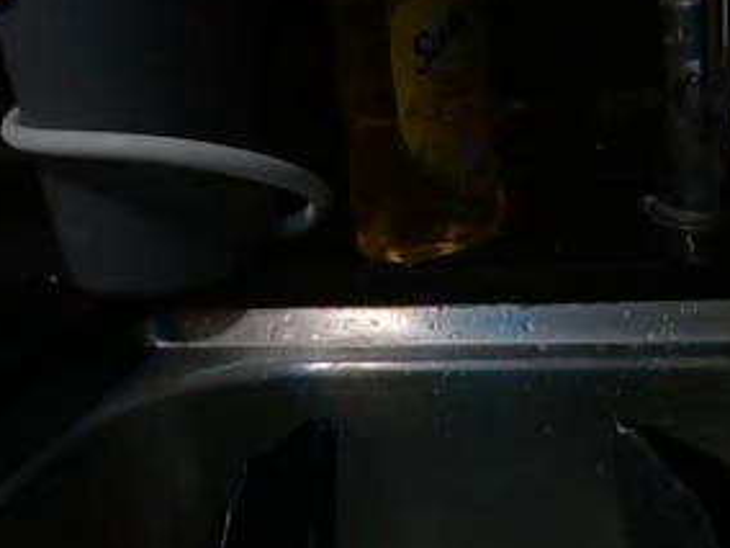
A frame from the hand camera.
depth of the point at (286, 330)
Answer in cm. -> 47.7
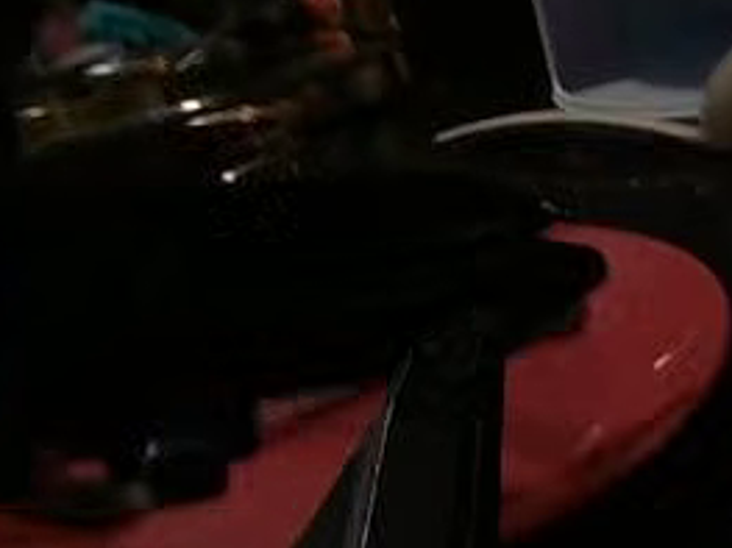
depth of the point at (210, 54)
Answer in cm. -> 76.4
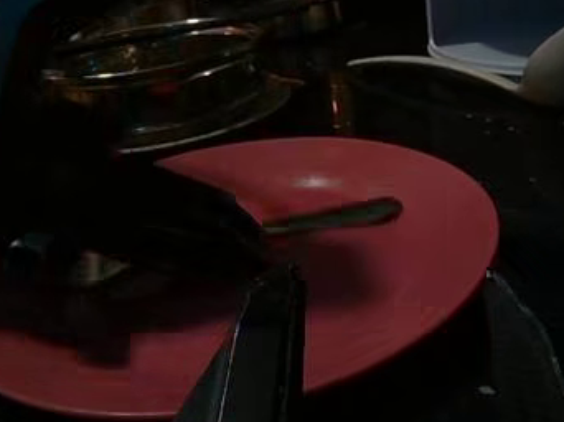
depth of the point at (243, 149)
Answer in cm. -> 38.9
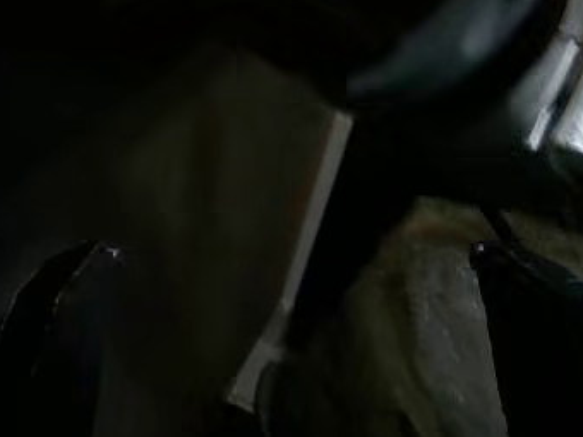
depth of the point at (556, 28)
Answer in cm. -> 16.8
